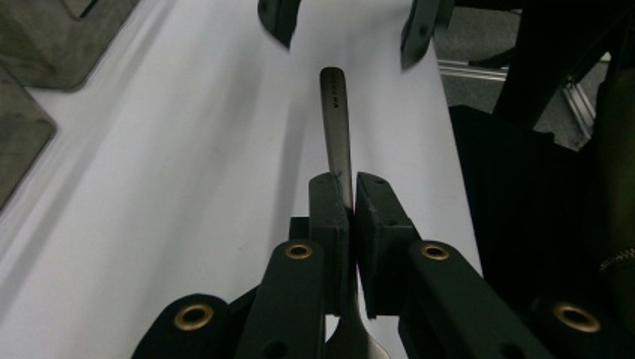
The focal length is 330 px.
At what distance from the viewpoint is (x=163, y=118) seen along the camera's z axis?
221 millimetres

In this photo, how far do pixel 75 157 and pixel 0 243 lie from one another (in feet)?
0.192

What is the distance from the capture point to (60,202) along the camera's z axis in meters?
0.184

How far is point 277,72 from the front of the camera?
25.2 centimetres

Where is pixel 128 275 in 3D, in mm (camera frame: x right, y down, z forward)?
(-96, 49, 164)

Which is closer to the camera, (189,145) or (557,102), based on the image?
(189,145)

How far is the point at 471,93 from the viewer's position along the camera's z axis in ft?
3.807

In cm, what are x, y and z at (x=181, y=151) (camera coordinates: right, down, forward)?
(-8.7, -1.8, 20.7)

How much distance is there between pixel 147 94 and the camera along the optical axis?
0.763 ft

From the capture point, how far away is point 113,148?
0.676 feet

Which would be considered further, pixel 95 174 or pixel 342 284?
pixel 95 174

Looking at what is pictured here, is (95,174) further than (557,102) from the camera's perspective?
No

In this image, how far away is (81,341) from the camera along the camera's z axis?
148 mm

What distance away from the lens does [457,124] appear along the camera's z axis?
328 mm

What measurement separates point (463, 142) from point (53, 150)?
327 mm

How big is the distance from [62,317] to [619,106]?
1.218 ft

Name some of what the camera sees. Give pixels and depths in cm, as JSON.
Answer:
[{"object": "metal utensil handle", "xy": [337, 127], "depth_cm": 12.2}]

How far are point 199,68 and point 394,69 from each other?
15.3cm
